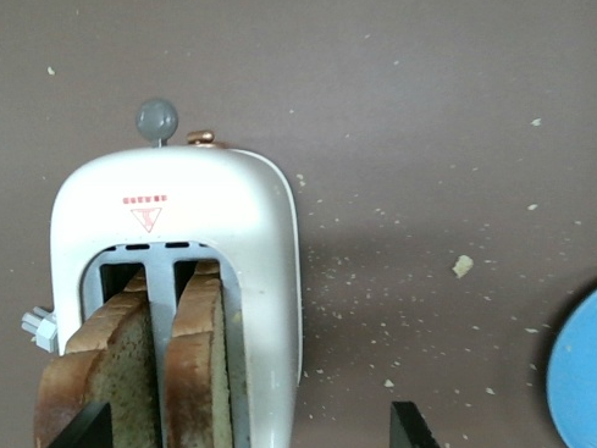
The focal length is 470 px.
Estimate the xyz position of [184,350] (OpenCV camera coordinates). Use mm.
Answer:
(-47, 52, 192)

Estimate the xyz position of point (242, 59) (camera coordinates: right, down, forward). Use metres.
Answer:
(-0.047, -0.137, 0.394)

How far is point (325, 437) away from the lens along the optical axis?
428mm

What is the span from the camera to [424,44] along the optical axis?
38.9 cm

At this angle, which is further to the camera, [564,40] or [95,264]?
[564,40]

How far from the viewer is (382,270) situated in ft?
1.345

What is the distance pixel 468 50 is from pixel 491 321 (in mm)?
228

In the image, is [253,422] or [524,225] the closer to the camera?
[253,422]

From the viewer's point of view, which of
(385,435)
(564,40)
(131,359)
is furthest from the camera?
(385,435)

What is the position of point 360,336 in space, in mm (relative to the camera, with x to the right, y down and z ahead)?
(54, 99, 417)

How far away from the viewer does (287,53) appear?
0.392 metres

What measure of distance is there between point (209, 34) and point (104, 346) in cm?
27.9

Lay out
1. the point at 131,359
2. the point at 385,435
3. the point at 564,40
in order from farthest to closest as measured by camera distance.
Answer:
the point at 385,435 → the point at 564,40 → the point at 131,359

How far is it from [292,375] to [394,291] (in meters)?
0.160

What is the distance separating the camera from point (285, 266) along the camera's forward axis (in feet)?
0.887

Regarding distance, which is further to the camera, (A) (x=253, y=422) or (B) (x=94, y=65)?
(B) (x=94, y=65)

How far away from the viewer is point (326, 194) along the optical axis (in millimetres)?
404

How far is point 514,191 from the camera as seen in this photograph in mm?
400

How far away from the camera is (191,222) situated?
0.809 feet

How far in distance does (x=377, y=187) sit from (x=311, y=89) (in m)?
0.098

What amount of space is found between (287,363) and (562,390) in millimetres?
277

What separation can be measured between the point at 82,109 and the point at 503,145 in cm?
35.7

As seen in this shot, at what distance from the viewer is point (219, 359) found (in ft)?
0.733
